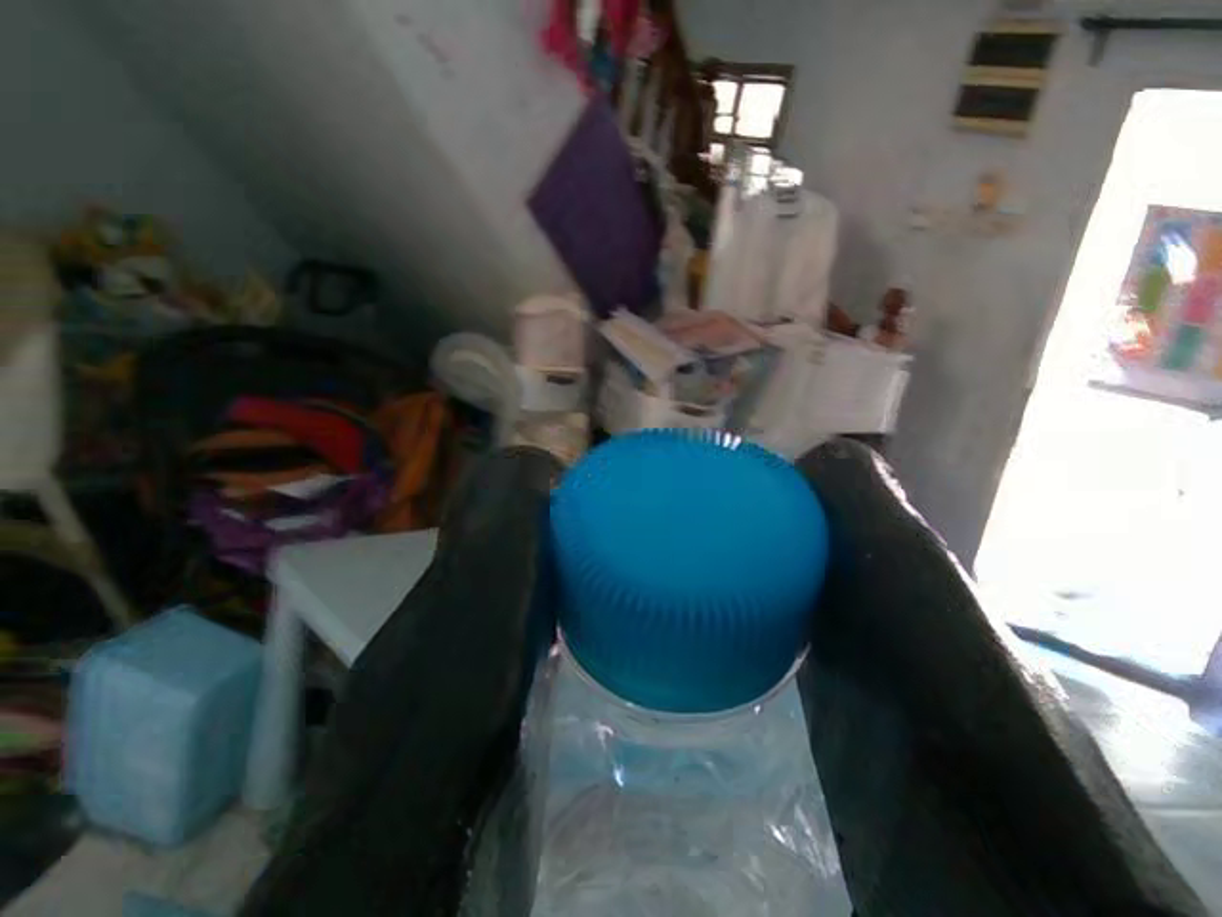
Does the blue cap near (690, 533) measure less than 0.039 metres from side to side? Return a boolean.
True
How far off is the bottle near (673, 682) from whoever took this picture? Report lengths in metres. No need to be exact.
0.07 metres
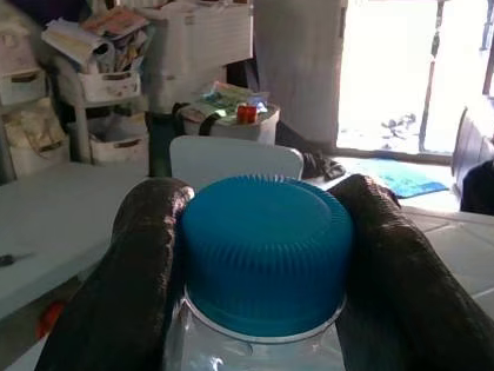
How far off is the blue cap near (267, 239) from whoever took this picture? Report lengths in metres. No need to be exact.
0.07 metres
